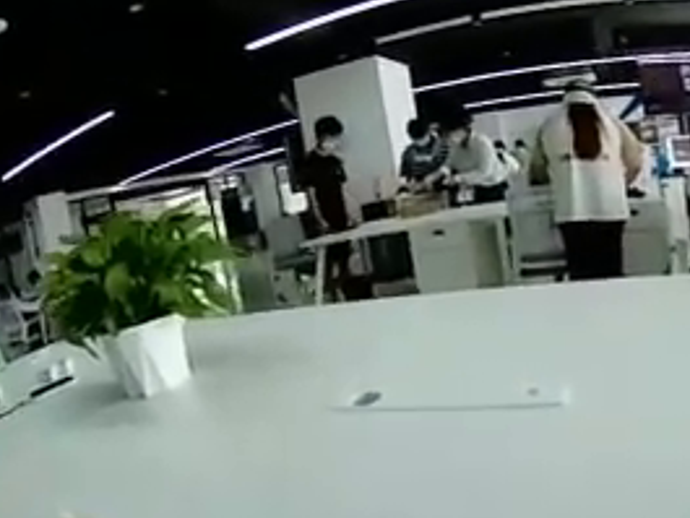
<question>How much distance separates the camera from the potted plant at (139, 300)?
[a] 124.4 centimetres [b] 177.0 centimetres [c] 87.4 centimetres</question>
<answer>c</answer>
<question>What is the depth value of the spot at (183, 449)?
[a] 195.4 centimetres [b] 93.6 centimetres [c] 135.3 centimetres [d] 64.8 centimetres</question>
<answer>d</answer>
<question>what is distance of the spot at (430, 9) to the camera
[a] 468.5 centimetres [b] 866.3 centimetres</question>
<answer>a</answer>
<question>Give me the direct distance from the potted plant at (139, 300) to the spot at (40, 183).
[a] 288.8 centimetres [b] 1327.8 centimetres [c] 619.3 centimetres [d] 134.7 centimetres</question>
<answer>c</answer>
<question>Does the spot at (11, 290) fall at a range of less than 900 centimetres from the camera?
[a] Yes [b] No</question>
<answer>a</answer>
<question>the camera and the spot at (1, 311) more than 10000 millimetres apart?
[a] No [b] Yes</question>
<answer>a</answer>
